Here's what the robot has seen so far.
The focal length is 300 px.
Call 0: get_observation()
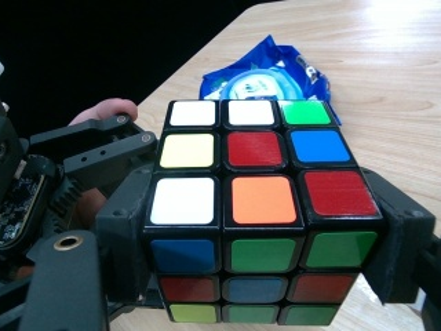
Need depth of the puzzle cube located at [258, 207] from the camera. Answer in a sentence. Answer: That's 7.3 centimetres.
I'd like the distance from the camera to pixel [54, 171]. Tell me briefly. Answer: Somewhere near 14.8 centimetres.
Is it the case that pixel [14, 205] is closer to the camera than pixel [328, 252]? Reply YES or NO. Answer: NO
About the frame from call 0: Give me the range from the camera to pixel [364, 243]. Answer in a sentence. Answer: It's about 7.3 centimetres away.
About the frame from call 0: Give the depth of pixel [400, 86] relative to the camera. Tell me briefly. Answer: Roughly 29.0 centimetres.
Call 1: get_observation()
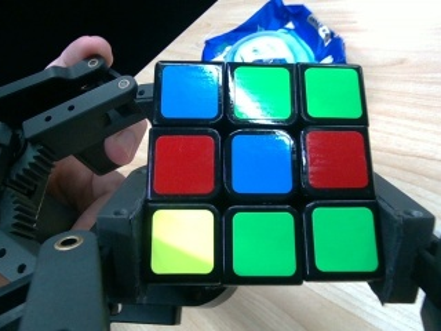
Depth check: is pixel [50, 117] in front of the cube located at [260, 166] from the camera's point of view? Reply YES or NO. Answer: NO
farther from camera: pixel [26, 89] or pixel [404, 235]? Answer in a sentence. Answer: It's pixel [26, 89].
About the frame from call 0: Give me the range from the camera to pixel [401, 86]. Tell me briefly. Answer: Looks like 29.0 centimetres.
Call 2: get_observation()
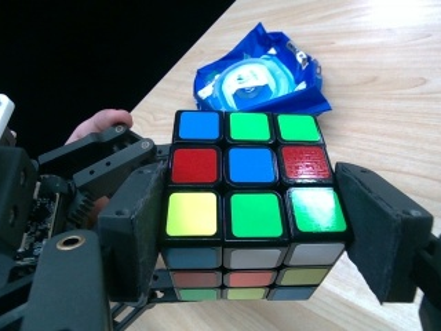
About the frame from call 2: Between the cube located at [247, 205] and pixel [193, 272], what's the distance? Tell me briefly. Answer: Looks like 2.7 centimetres.
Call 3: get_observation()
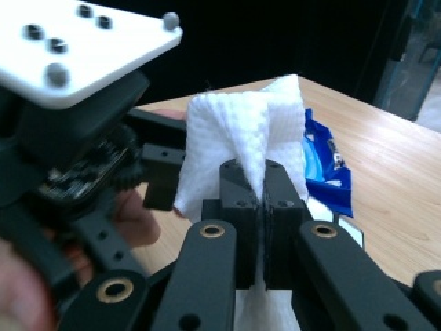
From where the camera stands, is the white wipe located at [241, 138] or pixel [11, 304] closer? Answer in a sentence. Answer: Pixel [11, 304] is the nearer one.
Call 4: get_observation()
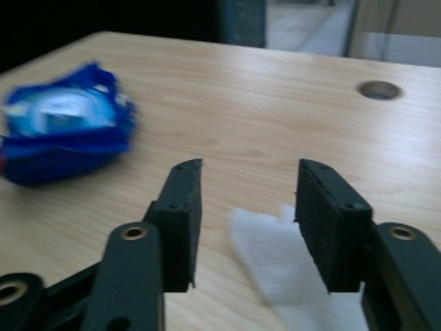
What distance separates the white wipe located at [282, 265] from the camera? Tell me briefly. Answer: Somewhere near 19.7 centimetres.
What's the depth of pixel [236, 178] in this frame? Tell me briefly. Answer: About 26.3 centimetres from the camera.
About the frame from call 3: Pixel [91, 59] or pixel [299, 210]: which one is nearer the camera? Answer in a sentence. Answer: Pixel [91, 59] sits closer.
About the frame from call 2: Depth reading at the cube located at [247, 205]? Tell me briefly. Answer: Roughly 8.7 centimetres from the viewpoint.
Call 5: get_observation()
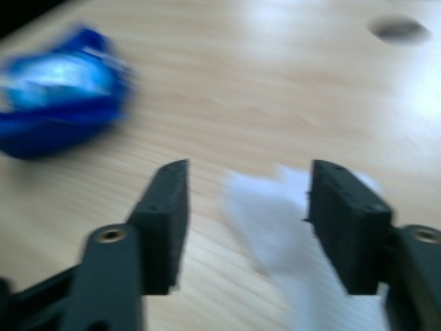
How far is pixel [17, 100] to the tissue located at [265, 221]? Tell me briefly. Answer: ~28.1 centimetres
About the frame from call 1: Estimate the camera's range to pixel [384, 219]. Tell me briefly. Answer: Close to 7.1 centimetres.
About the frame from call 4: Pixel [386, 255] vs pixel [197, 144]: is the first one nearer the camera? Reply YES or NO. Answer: YES
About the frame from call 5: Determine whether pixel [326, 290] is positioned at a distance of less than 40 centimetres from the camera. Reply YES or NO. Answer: YES
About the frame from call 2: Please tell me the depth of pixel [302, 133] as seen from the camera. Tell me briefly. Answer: 10.7 centimetres.
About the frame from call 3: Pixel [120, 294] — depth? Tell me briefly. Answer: Depth: 6.5 centimetres.
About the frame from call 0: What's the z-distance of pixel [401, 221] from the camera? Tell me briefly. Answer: About 6.6 centimetres.
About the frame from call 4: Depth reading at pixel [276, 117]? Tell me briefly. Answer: Looks like 33.0 centimetres.
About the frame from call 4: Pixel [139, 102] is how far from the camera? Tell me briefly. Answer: Somewhere near 38.4 centimetres.
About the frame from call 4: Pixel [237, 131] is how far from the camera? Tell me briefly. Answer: Looks like 31.5 centimetres.
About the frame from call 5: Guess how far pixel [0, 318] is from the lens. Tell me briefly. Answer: Close to 5.0 centimetres.
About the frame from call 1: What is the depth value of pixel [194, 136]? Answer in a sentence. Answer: It's roughly 7.6 centimetres from the lens.
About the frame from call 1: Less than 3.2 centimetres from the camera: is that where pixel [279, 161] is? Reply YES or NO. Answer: NO
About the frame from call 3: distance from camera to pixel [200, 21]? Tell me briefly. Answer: 102.8 centimetres or so.
